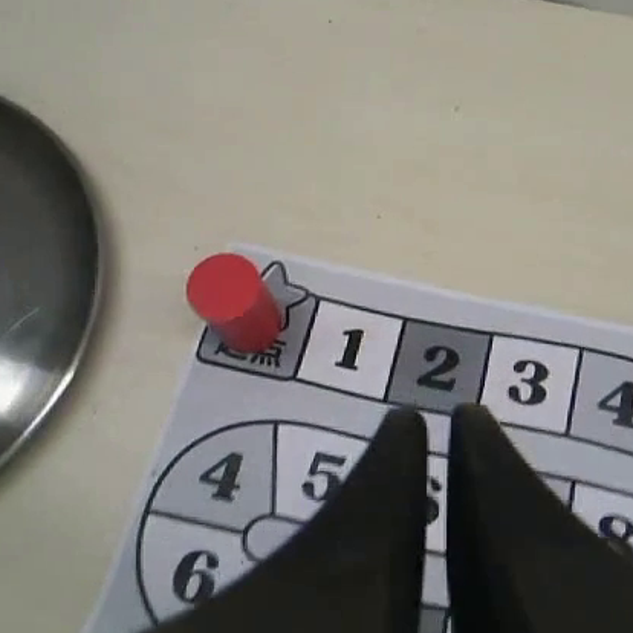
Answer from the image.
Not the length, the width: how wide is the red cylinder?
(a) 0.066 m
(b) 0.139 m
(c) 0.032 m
c
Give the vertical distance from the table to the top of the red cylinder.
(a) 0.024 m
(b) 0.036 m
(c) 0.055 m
c
